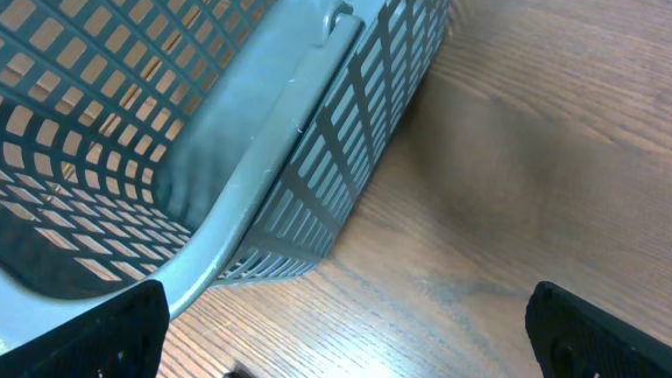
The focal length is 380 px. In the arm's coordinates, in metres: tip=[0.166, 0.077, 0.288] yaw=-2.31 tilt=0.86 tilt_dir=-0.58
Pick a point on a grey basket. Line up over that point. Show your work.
Grey basket: at (192, 84)
Going straight down, the gripper lands at: (397, 319)
Offset right in the image ≈ -0.225 m
Offset up in the image ≈ 0.254 m
Image right, in the arm's axes = (cos(yaw), sin(yaw)) = (cos(-2.31), sin(-2.31)) = (-0.674, -0.739)
Image up, in the arm's axes = (-sin(yaw), cos(yaw)) = (0.739, -0.674)
Move = offset right × image right + offset up × image up = -0.225 × (-0.674, -0.739) + 0.254 × (0.739, -0.674) = (0.339, -0.005) m
Goal = tip + move = (0.166, 0.077) + (0.339, -0.005) = (0.505, 0.072) m
Distance to move = √(0.339² + (-0.005)²) = 0.339 m
Lined up before moving (within 0.02 m)? 0.339 ≥ 0.02, so no
